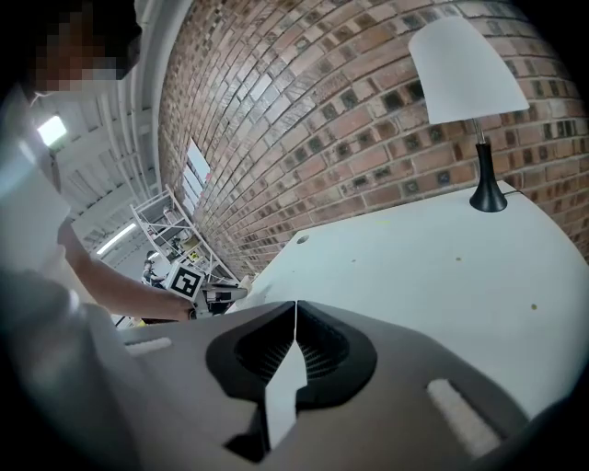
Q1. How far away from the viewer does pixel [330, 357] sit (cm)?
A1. 6.3 centimetres

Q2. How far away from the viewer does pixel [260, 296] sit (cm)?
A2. 38.3 centimetres

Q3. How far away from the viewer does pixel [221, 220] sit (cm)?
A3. 114.0 centimetres

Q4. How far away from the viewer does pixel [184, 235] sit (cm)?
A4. 223.1 centimetres

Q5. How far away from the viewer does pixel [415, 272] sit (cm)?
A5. 18.7 centimetres

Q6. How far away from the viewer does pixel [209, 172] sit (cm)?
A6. 82.2 centimetres

